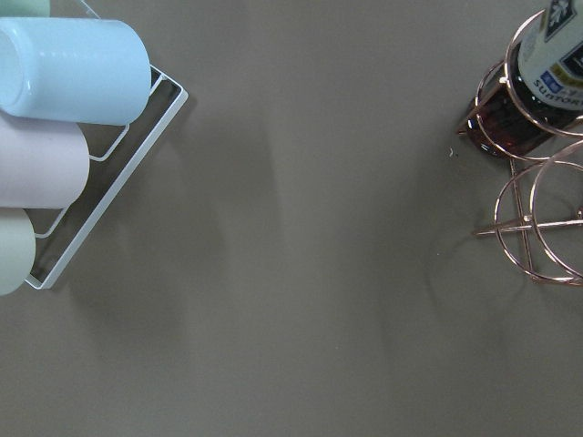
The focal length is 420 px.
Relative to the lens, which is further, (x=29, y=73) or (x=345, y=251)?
(x=345, y=251)

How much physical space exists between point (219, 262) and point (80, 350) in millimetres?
153

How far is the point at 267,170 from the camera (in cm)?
38.9

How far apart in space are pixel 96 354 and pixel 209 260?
0.447 feet

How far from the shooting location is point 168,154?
0.401 meters

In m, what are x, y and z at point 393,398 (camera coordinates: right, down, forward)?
(0.085, 0.150, 0.358)

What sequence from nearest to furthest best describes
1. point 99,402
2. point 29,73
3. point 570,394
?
point 29,73 → point 570,394 → point 99,402

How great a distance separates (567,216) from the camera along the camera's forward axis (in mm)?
358

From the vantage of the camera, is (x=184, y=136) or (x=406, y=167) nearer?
(x=406, y=167)

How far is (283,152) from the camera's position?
38.9 centimetres

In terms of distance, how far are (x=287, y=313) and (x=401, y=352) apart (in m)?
0.103

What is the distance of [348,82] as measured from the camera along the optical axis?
0.389m

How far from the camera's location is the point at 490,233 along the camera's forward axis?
0.363 m

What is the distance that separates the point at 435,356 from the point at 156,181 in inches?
11.62

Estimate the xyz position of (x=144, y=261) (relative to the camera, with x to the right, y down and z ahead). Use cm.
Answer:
(-13.7, 3.8, 39.3)

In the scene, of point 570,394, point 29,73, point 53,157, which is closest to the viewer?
point 29,73

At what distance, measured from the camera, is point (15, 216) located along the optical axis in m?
0.303

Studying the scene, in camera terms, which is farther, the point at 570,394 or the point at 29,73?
the point at 570,394

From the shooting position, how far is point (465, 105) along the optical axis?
1.233ft

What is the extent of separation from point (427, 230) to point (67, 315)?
0.339m

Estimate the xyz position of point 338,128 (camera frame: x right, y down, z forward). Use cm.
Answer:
(4.2, -8.4, 38.6)

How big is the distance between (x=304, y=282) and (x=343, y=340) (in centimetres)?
6.0

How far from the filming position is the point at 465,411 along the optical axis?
1.152 feet
